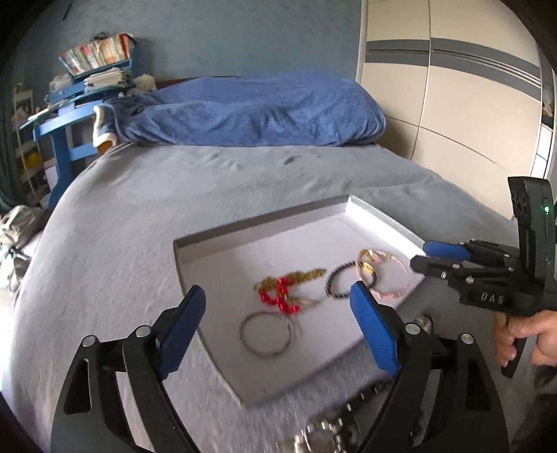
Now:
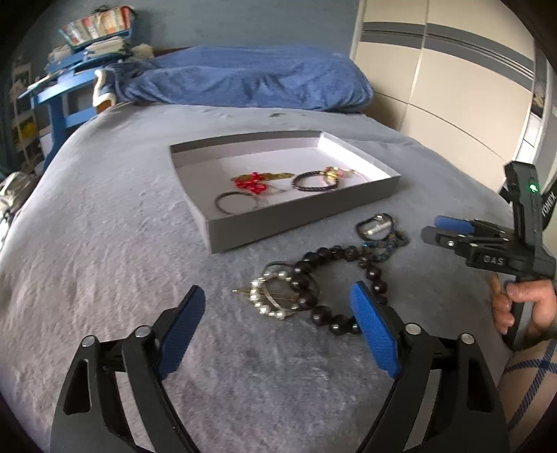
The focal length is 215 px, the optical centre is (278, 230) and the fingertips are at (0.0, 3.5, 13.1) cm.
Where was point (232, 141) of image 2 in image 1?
[247, 226]
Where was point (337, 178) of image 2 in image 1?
[374, 270]
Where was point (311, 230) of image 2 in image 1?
[351, 360]
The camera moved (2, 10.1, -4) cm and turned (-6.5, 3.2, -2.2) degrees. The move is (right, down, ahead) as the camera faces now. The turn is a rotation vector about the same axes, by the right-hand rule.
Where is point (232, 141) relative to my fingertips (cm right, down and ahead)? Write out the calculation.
Match in image 1: (247, 226)
Lens distortion: too large to triangulate
Depth by eye ≈ 31.0 cm
Right of the camera ≈ -7.2 cm
Down from the camera ≈ -13.8 cm
From the fingertips = (right, down, depth) - fingertips = (-7.2, -13.8, 31.0) - (0.0, 3.5, 13.1) = (-7.2, -17.3, 17.9) cm
Between the fingers? no
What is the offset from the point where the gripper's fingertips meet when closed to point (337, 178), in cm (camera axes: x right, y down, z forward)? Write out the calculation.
Match in image 1: (374, 270)
Lens distortion: too large to triangulate
Depth by eye ≈ 29.6 cm
Right of the camera ≈ 8.4 cm
Down from the camera ≈ -7.5 cm
From the fingertips = (right, down, depth) - fingertips = (8.4, -7.5, 29.6) - (0.0, 3.5, 13.1) = (8.4, -11.0, 16.5) cm
Between the fingers? no
